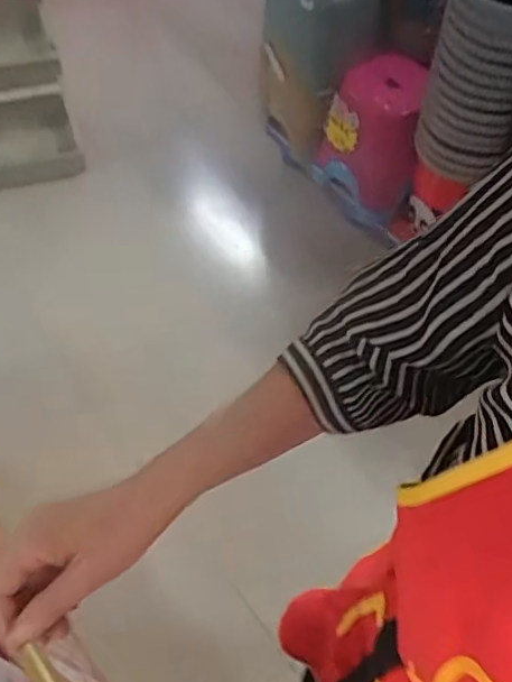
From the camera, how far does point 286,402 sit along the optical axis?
478 millimetres

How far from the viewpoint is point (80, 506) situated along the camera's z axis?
0.433 metres

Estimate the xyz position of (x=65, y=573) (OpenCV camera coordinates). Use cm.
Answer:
(-11.5, 14.2, 40.1)

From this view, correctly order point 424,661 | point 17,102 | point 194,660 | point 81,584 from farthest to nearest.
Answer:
point 17,102, point 194,660, point 81,584, point 424,661

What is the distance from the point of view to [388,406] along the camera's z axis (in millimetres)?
507

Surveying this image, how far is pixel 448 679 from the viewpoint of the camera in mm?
315

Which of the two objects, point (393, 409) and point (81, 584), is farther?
point (393, 409)

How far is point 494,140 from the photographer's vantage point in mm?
1494

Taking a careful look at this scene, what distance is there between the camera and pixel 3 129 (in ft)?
7.863

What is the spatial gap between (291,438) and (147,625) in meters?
0.935

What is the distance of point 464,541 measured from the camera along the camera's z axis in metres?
0.315

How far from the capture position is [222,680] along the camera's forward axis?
1290 mm

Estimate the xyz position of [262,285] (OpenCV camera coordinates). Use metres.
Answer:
(0.030, -0.198, 2.556)

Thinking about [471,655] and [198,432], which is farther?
[198,432]

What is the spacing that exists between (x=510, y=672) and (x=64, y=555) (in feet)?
0.867

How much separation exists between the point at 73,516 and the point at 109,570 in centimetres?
4.2

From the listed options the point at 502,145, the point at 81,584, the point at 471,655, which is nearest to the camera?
the point at 471,655

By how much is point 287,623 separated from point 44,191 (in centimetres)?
185.8

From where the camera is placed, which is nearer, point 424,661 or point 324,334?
point 424,661

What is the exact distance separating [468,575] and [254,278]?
2.244 meters

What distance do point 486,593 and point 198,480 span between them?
209 millimetres

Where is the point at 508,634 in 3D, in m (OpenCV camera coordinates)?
(0.116, 0.134, 0.285)

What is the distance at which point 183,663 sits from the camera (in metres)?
1.273
